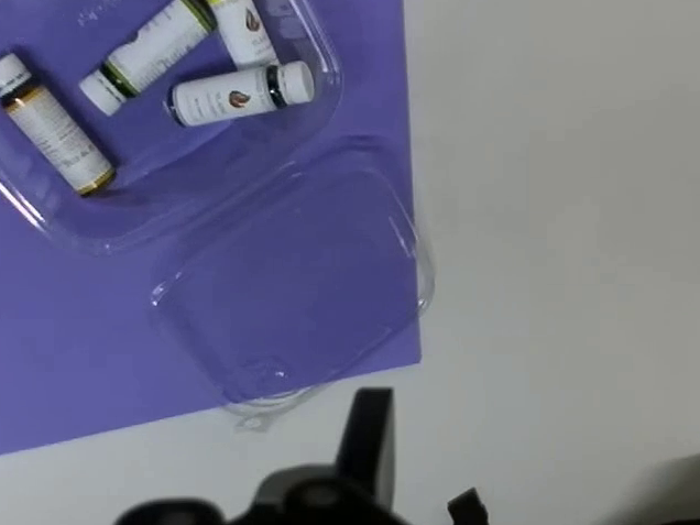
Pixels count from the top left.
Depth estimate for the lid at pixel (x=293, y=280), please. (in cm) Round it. 54cm
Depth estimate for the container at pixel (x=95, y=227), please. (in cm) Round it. 48cm
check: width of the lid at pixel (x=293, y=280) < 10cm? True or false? false
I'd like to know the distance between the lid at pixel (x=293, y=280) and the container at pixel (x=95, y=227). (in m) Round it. 0.12m
